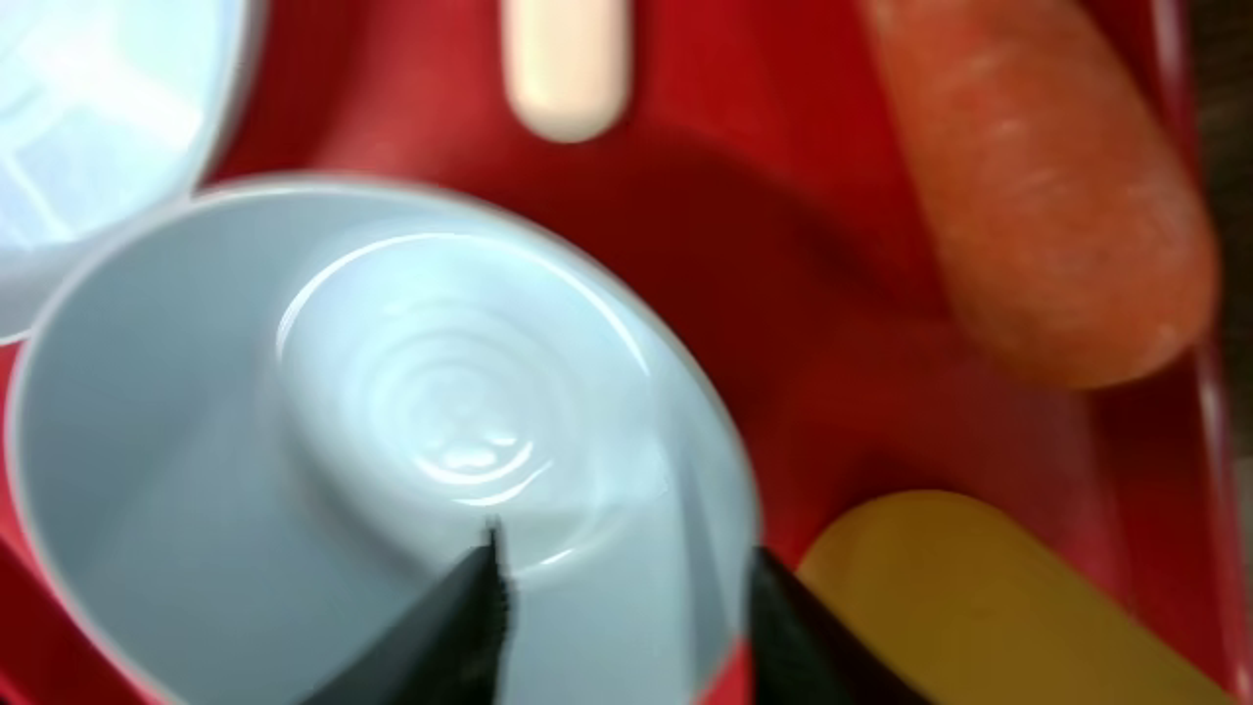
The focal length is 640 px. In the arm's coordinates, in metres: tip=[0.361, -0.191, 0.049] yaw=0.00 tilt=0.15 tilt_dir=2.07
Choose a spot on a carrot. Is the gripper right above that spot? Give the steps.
Carrot: at (1060, 196)
Where the gripper would land: (639, 431)
Offset right in the image ~ 0.065 m
Offset up in the image ~ 0.054 m
Image right, in the arm's axes = (cos(yaw), sin(yaw)) = (cos(0.00), sin(0.00)) = (1.000, 0.000)
Image up, in the arm's axes = (-sin(yaw), cos(yaw)) = (0.000, 1.000)
Move = offset right * image right + offset up * image up = 0.065 * (1.000, 0.000) + 0.054 * (0.000, 1.000) = (0.065, 0.054) m
New position = tip + move = (0.361, -0.191) + (0.065, 0.054) = (0.426, -0.137) m
Length of the move = sqrt(0.065**2 + 0.054**2) = 0.085 m
Lined up (within 0.02 m)? 0.085 >= 0.02, so no
